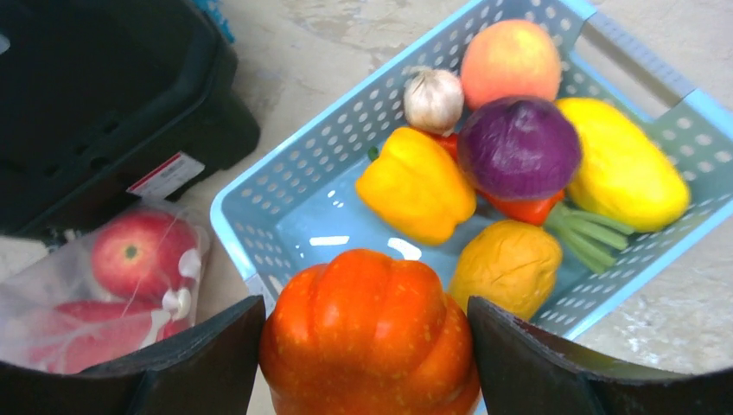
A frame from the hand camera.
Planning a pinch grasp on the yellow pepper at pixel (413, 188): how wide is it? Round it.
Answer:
Maybe 3 inches.
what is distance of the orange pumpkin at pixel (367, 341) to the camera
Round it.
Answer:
Looks like 4 inches.
